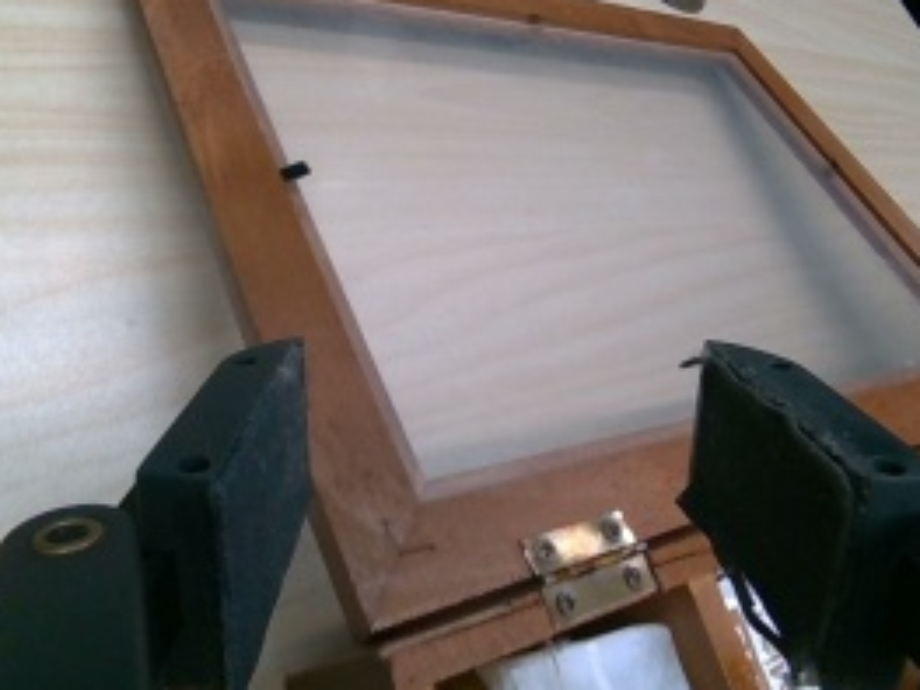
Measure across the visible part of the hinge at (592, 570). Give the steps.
Physical span ≈ 1.5 cm
Endpoints: (575, 528), (609, 612)
Span in pixels = √((609 − 575)² + (612 − 528)²) = 91 px
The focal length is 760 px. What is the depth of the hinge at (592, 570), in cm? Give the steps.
Depth = focal length × physical span / span in pixels = 760 × 1.5 / 91 = 12.5 cm
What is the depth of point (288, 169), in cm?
16.3
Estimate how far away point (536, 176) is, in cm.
25.1
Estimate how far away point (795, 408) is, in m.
0.082
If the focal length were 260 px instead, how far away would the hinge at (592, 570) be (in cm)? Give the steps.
Depth = focal length × physical span / span in pixels = 260 × 1.5 / 91 = 4.3 cm
